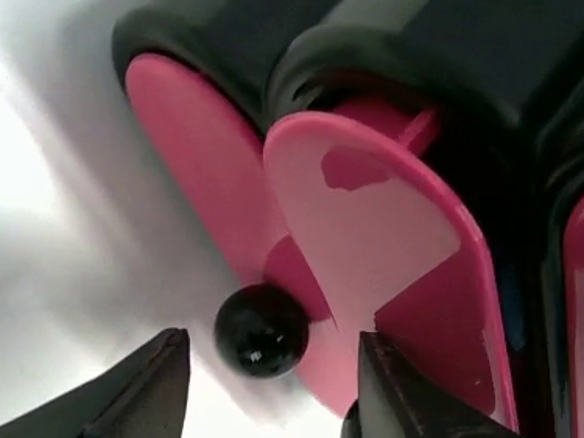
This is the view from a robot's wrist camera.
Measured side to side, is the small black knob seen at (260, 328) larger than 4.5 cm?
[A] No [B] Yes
A
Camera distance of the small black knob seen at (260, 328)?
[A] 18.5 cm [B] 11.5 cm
A
